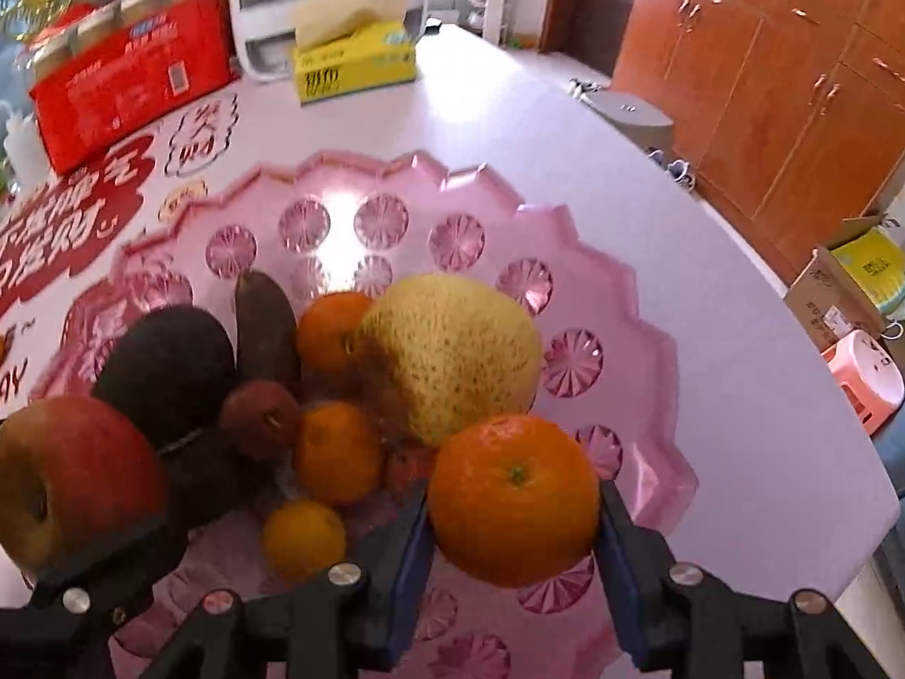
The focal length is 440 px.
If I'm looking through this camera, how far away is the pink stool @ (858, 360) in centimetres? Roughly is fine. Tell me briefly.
The camera is 89 cm from the pink stool @ (858, 360).
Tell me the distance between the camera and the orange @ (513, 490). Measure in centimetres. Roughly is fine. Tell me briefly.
I'd estimate 9 cm.
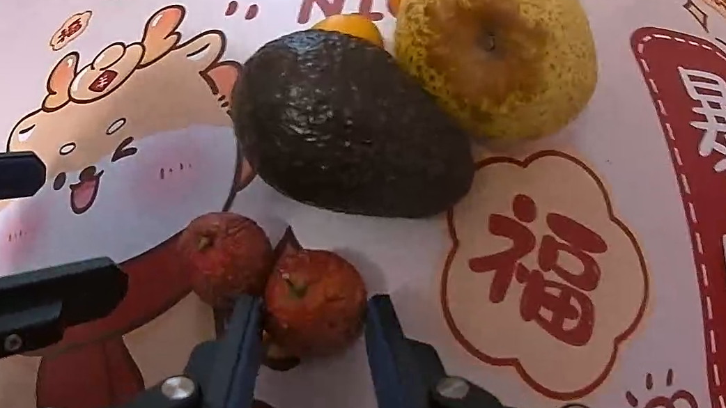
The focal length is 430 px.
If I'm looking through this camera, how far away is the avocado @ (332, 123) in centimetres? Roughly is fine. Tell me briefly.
The camera is 12 cm from the avocado @ (332, 123).
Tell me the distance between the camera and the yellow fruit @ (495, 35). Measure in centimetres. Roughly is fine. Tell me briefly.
I'd estimate 11 cm.
